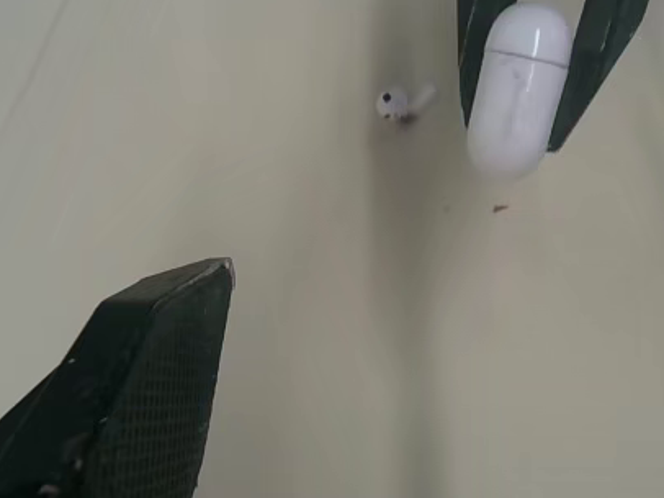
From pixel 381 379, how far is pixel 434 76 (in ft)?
0.45

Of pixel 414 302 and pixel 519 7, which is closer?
pixel 519 7

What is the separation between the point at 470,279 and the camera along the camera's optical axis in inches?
9.18

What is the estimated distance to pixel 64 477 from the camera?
0.196ft

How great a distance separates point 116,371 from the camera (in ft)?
0.23

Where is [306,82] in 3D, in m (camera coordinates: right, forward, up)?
(-0.011, 0.285, 0.074)

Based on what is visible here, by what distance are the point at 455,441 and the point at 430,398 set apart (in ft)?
0.05

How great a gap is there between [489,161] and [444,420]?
0.329 feet

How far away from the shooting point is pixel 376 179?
0.845 feet

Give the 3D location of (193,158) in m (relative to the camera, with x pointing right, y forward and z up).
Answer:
(-0.057, 0.274, 0.038)

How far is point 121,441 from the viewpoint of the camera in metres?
0.07

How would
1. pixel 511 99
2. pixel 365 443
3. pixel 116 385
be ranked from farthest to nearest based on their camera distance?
pixel 365 443 > pixel 511 99 > pixel 116 385

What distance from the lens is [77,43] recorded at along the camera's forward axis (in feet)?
1.04

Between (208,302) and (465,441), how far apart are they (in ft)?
0.46

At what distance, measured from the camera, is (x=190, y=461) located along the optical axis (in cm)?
8.4

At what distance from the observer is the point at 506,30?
0.14 m

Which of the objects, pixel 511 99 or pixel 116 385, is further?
pixel 511 99

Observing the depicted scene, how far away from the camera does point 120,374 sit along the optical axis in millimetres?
69

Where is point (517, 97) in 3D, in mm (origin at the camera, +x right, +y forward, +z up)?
(40, 134, 33)

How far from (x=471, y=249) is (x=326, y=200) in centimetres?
6.1

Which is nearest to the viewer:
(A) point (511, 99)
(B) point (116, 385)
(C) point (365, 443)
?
(B) point (116, 385)

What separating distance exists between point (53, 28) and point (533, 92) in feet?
0.89

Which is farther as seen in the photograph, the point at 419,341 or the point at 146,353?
the point at 419,341
